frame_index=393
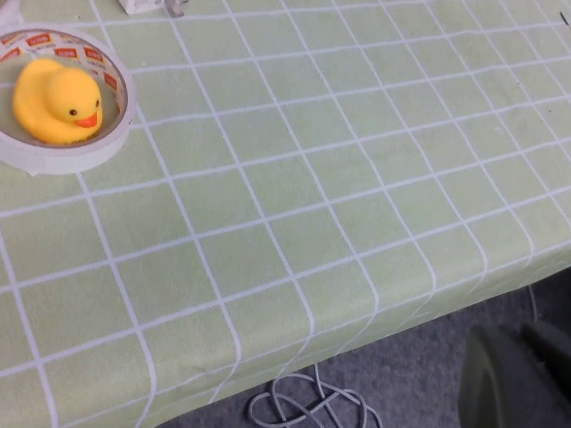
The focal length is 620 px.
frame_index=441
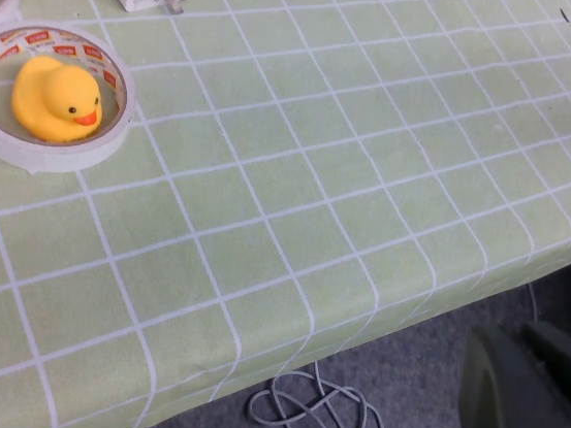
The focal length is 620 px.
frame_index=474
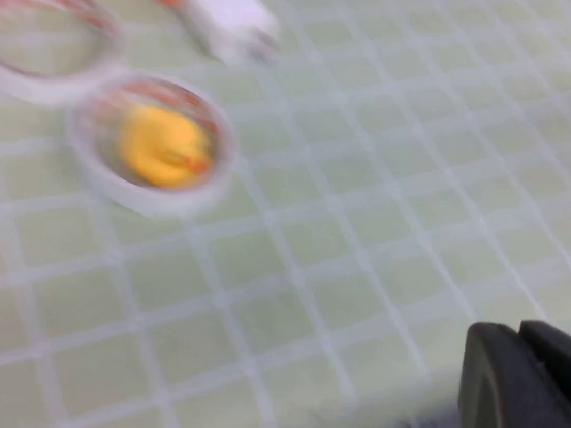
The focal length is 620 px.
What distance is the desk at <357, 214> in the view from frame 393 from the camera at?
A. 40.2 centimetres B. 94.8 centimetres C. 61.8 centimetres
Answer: A
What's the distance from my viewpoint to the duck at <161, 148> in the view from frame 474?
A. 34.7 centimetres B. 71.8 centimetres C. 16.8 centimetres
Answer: A
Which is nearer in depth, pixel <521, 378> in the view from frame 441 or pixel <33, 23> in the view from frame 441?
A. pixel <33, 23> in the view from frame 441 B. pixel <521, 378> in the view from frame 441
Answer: B
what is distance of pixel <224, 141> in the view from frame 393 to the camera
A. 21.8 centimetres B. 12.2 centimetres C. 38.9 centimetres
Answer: C
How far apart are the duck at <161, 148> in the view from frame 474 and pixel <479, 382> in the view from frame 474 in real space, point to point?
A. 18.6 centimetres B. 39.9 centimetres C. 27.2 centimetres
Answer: C
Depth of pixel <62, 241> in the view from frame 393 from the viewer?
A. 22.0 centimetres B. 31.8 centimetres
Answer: B
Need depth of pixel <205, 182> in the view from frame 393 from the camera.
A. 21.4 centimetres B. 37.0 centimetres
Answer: B
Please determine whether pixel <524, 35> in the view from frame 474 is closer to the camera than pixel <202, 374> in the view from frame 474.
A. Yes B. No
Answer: B
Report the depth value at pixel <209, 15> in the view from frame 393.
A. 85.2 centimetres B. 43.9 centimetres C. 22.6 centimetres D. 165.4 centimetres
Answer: B
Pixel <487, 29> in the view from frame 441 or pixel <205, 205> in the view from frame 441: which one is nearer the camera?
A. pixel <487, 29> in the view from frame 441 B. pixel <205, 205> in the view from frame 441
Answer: B
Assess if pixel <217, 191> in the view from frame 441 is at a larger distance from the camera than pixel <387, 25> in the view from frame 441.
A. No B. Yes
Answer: A
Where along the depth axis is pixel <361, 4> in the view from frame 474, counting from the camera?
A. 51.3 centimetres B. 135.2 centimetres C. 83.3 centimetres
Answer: A
